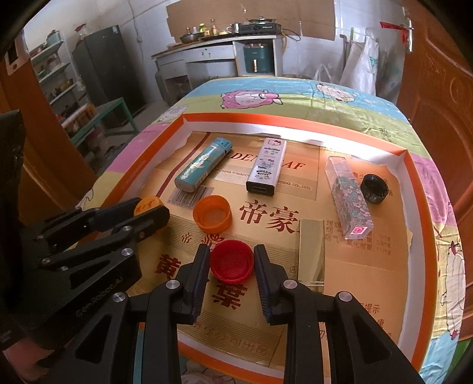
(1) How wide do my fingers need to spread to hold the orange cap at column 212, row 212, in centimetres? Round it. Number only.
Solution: 3
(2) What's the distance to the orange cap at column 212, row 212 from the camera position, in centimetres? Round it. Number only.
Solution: 15
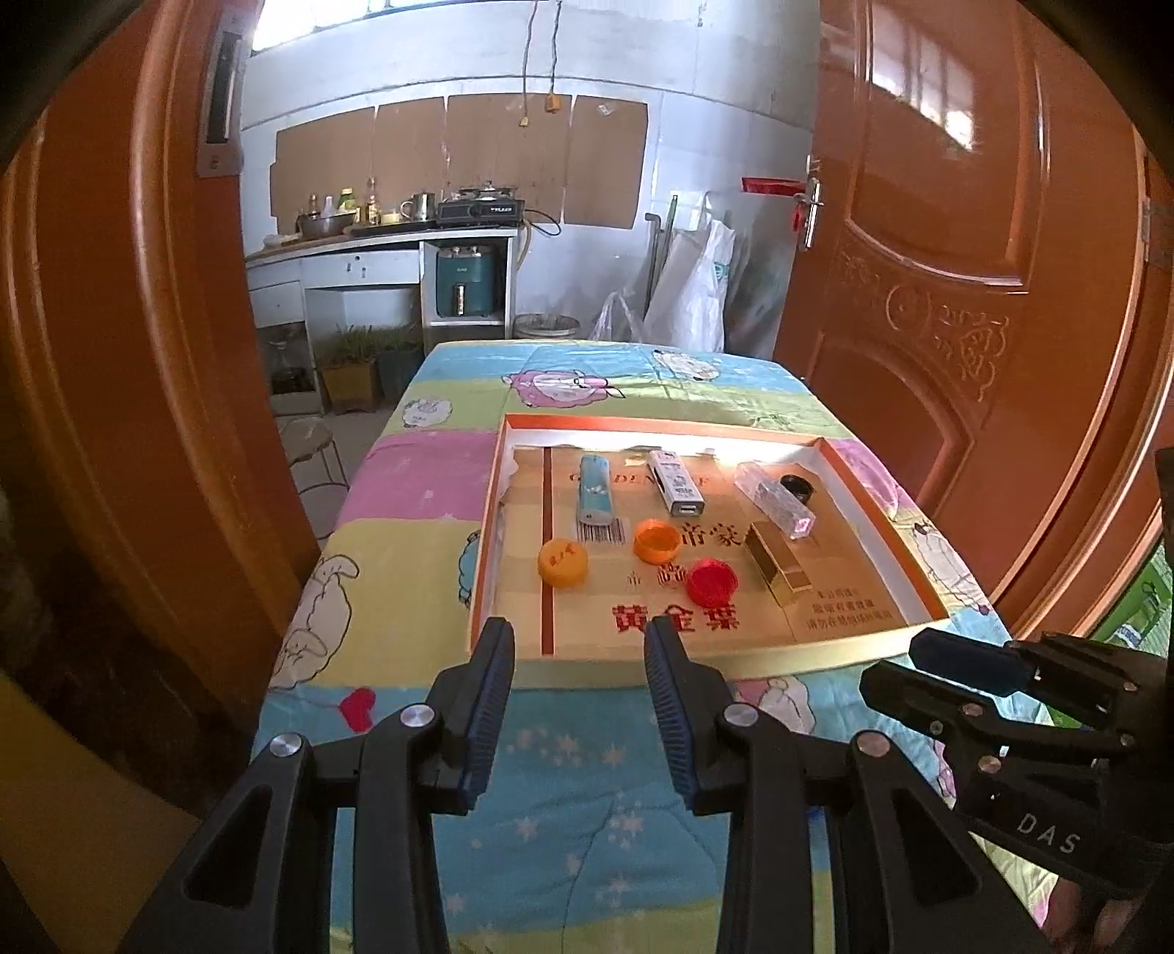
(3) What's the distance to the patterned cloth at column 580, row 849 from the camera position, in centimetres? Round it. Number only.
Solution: 15
